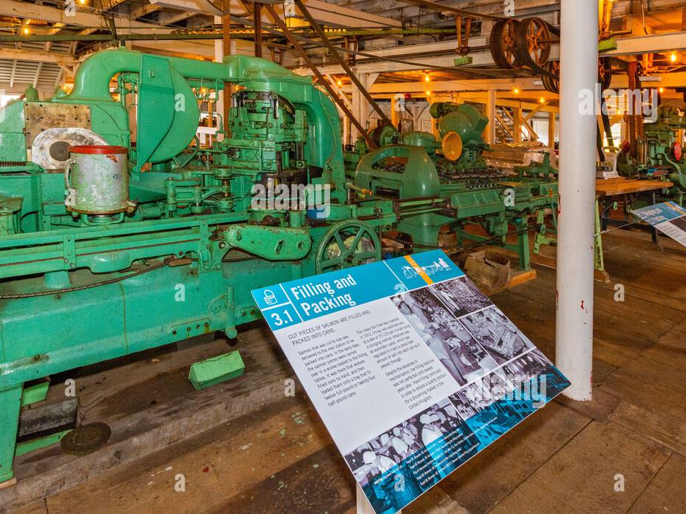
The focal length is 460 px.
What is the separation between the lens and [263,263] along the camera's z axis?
2.95m

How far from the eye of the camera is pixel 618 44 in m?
6.36

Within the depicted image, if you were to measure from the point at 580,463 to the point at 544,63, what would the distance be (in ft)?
19.9

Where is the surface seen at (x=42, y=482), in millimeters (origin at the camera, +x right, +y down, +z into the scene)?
(-1415, 1063, 2085)

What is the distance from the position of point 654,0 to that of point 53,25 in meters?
9.14

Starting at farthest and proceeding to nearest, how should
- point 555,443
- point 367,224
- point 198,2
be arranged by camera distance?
point 198,2 > point 367,224 > point 555,443

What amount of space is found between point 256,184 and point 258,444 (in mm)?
1533

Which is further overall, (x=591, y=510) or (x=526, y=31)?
(x=526, y=31)

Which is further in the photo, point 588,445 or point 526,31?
point 526,31

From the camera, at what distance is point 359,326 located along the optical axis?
1490 millimetres

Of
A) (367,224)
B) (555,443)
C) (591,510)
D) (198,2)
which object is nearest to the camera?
(591,510)

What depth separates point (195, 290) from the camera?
2.58m

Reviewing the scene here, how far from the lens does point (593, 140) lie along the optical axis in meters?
2.75

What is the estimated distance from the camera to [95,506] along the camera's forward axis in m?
2.06

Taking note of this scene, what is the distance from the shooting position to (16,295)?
2054 millimetres

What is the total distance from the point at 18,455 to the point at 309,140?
2.60 m

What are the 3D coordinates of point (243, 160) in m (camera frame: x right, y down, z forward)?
(-0.64, -0.62, 2.88)

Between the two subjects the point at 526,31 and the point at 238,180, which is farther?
the point at 526,31

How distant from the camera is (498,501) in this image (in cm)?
224

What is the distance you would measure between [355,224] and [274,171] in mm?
672

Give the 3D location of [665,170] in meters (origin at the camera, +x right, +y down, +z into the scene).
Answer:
(5.34, -1.47, 8.36)

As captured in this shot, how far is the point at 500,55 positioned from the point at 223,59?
176 inches

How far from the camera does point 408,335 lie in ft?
5.19
